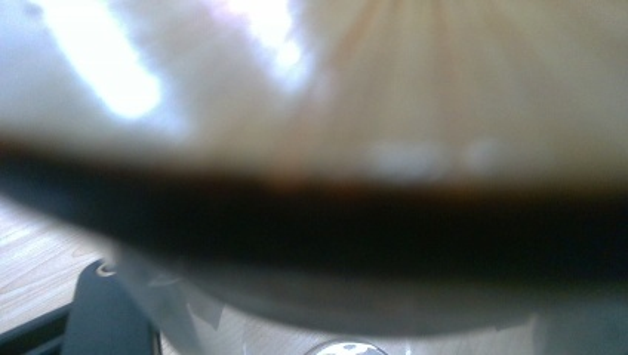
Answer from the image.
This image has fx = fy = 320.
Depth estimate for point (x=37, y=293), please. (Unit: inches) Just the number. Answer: 7.2
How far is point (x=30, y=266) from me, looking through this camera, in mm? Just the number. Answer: 197
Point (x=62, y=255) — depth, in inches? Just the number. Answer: 8.0
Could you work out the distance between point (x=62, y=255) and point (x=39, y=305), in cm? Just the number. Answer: 3.5
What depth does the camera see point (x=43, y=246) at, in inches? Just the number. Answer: 8.2
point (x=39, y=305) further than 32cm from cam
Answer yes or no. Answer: No.
